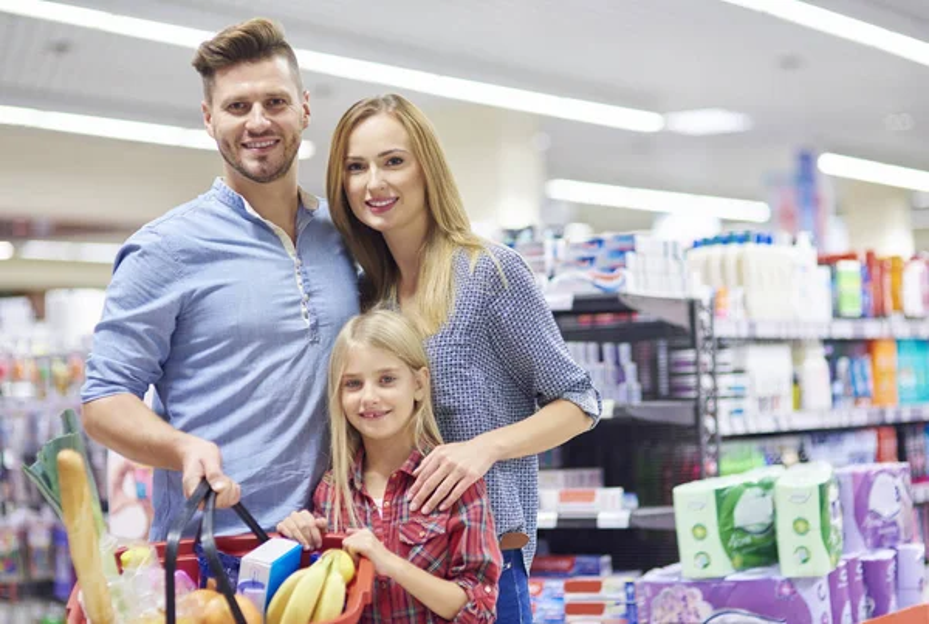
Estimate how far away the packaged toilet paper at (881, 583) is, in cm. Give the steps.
Endpoints: (877, 550), (886, 614)
Physical span: about 20.5 cm
Span in the image = sqrt((886 - 877)^2 + (614 - 550)^2) = 65 px
Focal length: about 1170 px
Distance = focal length * physical span / span in the image = 1170 * 20.5 / 65 = 369.0 cm
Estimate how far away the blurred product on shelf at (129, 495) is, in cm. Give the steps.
Endpoints: (126, 458), (129, 538)
Physical span: about 35.3 cm
Span in the image = sqrt((129 - 126)^2 + (538 - 458)^2) = 80 px
Distance = focal length * physical span / span in the image = 1170 * 35.3 / 80 = 516.3 cm
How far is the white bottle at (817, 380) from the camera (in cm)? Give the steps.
Endpoints: (811, 341), (817, 410)
Physical span: about 33.2 cm
Span in the image = sqrt((817 - 811)^2 + (410 - 341)^2) = 69 px
Distance = focal length * physical span / span in the image = 1170 * 33.2 / 69 = 563.0 cm
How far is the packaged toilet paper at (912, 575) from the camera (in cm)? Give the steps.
Endpoints: (912, 543), (913, 605)
Physical span: about 20.2 cm
Span in the image = sqrt((913 - 912)^2 + (605 - 543)^2) = 62 px
Distance = focal length * physical span / span in the image = 1170 * 20.2 / 62 = 381.2 cm
